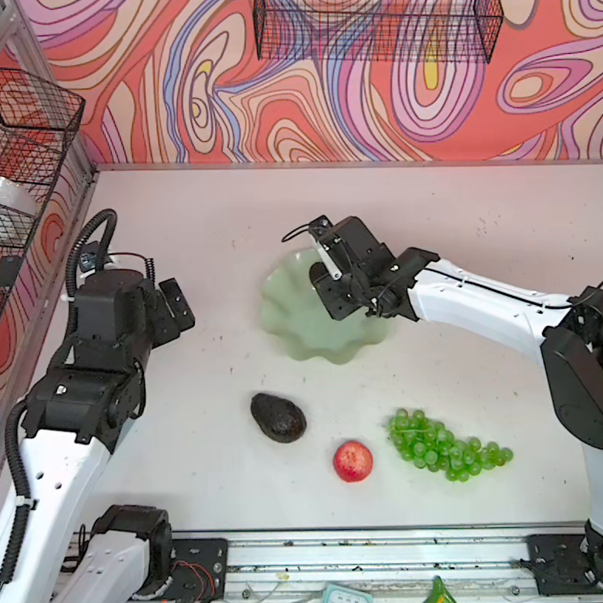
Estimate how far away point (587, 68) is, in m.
1.112
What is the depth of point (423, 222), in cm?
113.4
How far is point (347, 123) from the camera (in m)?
1.208
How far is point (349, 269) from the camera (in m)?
0.743
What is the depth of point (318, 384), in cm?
91.3
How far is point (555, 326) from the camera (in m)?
0.531
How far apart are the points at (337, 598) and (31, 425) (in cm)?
45.9
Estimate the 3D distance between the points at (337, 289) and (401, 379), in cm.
20.7
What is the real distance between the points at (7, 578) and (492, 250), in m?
0.912
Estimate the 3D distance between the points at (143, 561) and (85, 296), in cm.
32.1
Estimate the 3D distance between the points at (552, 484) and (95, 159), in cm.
108.5
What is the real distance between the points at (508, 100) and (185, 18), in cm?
65.8
